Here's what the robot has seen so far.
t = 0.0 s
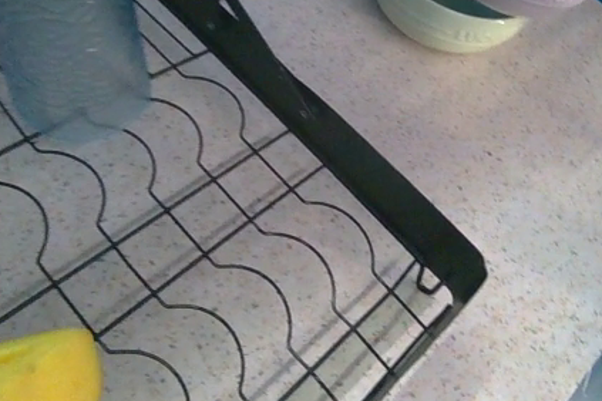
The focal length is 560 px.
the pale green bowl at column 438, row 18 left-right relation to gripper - Right.
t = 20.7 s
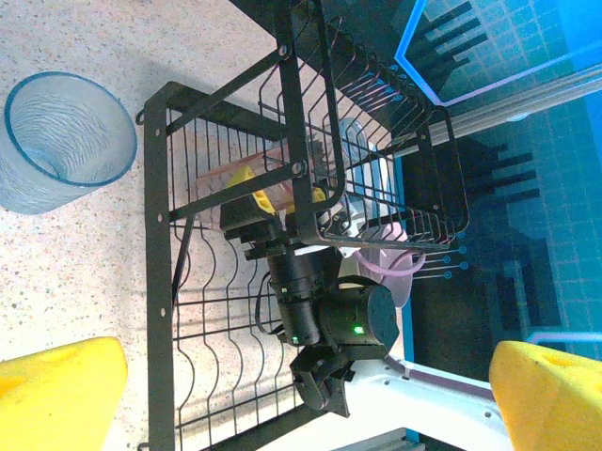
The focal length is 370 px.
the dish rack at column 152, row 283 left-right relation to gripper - Left.
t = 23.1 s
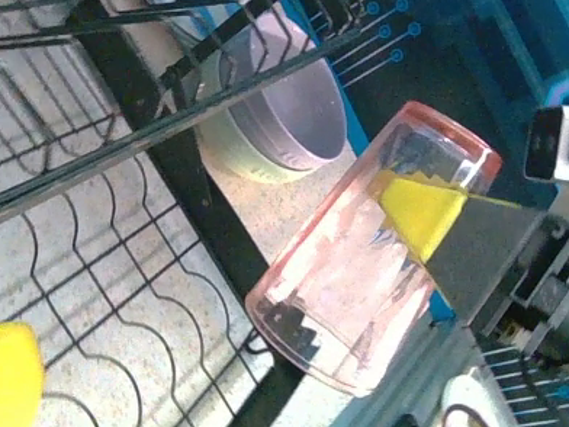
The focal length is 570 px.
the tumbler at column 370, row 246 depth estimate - 10.7 inches.
